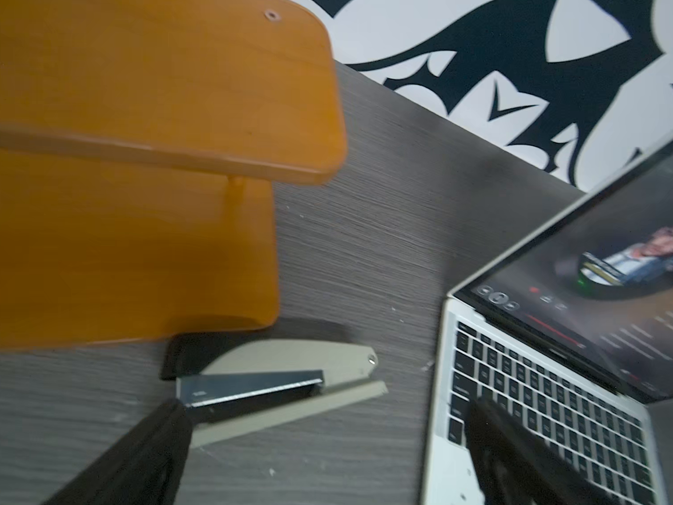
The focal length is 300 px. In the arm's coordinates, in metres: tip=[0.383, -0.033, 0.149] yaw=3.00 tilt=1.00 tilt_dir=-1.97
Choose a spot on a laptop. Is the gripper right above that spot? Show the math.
Laptop: pixel (594, 325)
Going straight down, the gripper lands at: (258, 415)
Error right in the image ≈ 0.318 m
Error up in the image ≈ 0.074 m
Image right, in the arm's axes = (cos(yaw), sin(yaw)) = (cos(3.00), sin(3.00)) = (-0.990, 0.141)
Image up, in the arm's axes = (-sin(yaw), cos(yaw)) = (-0.141, -0.990)
Move = error right * image right + error up * image up = 0.318 * (-0.990, 0.141) + 0.074 * (-0.141, -0.990) = (-0.325, -0.028) m
Goal = tip + move = (0.383, -0.033) + (-0.325, -0.028) = (0.058, -0.061) m
Length of the move = sqrt((-0.325)^2 + (-0.028)^2) = 0.326 m
Lined up (within 0.02 m)? 0.326 >= 0.02, so no
